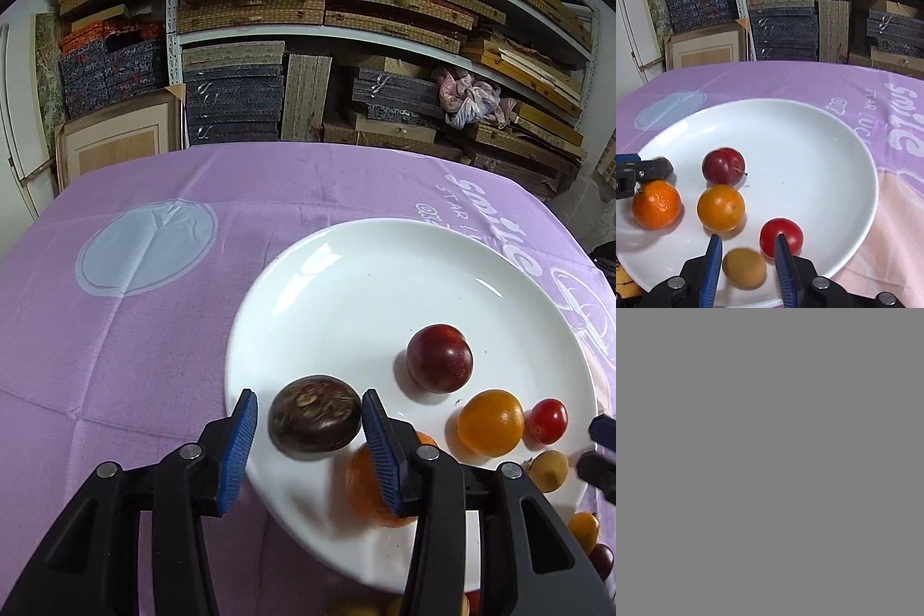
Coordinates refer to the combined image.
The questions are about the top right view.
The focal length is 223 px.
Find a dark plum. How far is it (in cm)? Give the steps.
Pixel: (723, 165)
Edge pixels: (702, 164), (744, 168)
Size in the image = √((744 - 702)² + (168 - 164)²) = 42 px
Real size ≈ 4.0 cm
Depth = focal length · real size / size in the image = 223 · 4.0 / 42 = 21.2 cm
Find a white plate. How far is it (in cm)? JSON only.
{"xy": [803, 136], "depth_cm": 24.9}
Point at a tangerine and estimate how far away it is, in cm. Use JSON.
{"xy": [657, 205], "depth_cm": 17.7}
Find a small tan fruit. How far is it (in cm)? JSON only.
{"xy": [744, 268], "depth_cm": 12.7}
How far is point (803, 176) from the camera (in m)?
0.22
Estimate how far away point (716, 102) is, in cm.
38.9
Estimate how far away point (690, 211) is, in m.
0.21
